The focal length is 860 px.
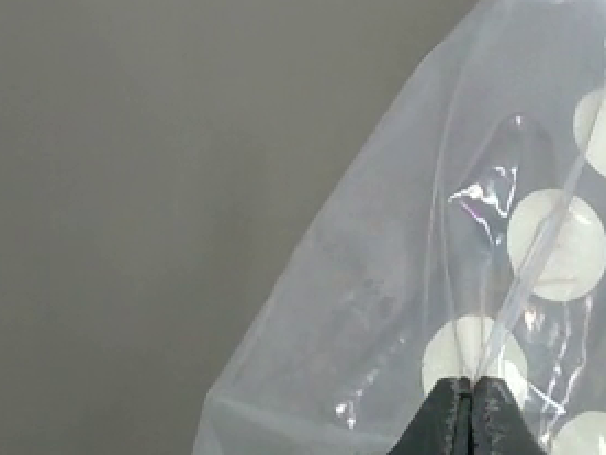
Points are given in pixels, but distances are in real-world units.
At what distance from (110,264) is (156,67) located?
5.7cm

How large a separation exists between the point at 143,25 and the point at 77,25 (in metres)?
0.02

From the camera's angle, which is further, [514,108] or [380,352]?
[514,108]

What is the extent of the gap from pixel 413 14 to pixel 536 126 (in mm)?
54

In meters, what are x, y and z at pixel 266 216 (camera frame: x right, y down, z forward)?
(-0.009, -0.003, 0.237)

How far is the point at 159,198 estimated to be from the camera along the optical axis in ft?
0.77

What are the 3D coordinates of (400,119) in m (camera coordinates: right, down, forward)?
(0.029, -0.031, 0.249)

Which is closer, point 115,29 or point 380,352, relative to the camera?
point 380,352

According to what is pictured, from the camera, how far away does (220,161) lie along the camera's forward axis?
0.791 ft

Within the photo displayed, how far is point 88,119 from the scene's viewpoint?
0.24m

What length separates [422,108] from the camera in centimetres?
25.0

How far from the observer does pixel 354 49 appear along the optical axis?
0.848ft

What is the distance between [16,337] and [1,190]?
0.04 m

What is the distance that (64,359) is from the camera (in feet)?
0.72

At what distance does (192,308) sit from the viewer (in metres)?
0.23

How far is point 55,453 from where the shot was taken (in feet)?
0.69

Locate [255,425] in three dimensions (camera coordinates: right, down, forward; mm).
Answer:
(-11, 49, 216)

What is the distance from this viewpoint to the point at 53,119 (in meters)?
0.24

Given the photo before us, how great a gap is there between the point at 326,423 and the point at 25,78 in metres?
0.12

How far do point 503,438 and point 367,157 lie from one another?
0.465 feet
